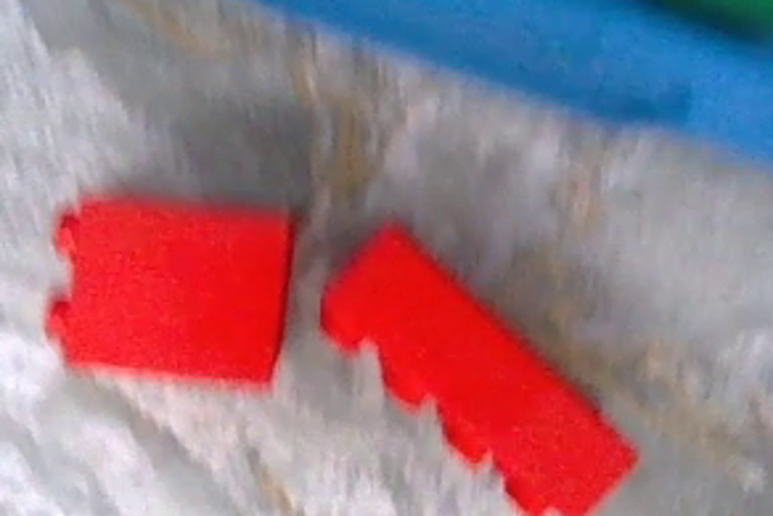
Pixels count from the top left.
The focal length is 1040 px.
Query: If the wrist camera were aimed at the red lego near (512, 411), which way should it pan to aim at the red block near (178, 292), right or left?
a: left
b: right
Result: a
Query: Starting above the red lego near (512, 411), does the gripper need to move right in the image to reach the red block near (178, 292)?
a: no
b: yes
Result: a
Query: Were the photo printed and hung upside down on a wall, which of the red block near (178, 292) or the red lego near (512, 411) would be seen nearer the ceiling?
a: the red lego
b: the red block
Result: a
